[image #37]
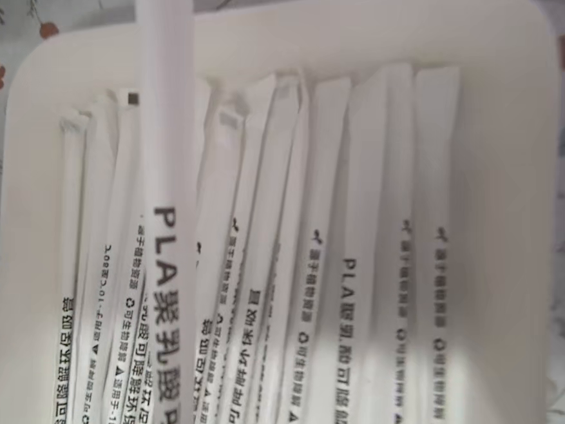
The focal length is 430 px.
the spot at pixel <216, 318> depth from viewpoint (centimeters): 18.4
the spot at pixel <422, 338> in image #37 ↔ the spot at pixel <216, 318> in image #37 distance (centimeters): 8.0
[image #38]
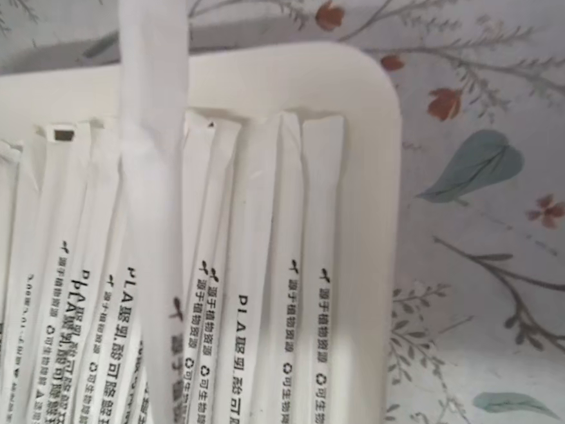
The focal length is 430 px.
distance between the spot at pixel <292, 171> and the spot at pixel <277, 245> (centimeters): 2.9
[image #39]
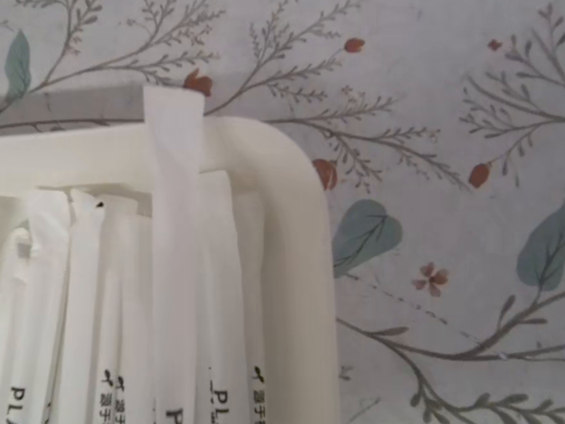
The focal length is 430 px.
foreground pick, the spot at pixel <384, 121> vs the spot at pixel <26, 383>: spot at pixel <26, 383>
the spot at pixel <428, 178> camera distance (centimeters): 17.3
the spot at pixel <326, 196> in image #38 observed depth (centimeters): 18.9
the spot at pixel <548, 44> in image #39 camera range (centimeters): 18.9
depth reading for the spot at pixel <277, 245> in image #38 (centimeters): 18.8
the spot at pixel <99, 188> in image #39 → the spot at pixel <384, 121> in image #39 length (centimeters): 10.5
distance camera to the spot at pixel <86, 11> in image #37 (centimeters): 21.3
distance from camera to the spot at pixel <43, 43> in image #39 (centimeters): 16.5
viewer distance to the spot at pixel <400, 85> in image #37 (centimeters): 19.5
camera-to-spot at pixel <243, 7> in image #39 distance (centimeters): 17.8
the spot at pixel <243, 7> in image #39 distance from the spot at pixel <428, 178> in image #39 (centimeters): 9.1
